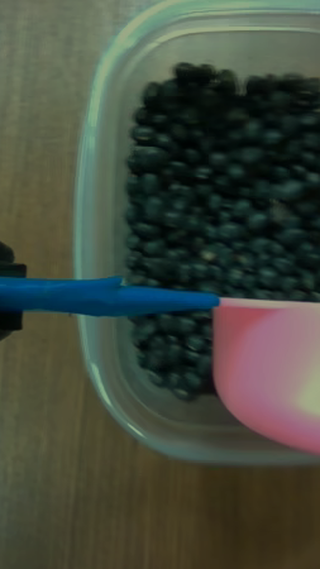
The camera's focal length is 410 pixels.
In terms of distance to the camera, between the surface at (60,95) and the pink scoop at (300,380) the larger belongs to the surface at (60,95).
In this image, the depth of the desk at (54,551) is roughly 8 in.
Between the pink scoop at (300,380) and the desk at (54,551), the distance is 7 in.
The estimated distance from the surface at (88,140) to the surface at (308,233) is 4 in.
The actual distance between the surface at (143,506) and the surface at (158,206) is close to 6 in.
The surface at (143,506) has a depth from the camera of 8 in.
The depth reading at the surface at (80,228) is 6 in.
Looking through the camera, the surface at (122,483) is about 8 in away.
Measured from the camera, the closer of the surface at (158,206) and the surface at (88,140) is the surface at (88,140).
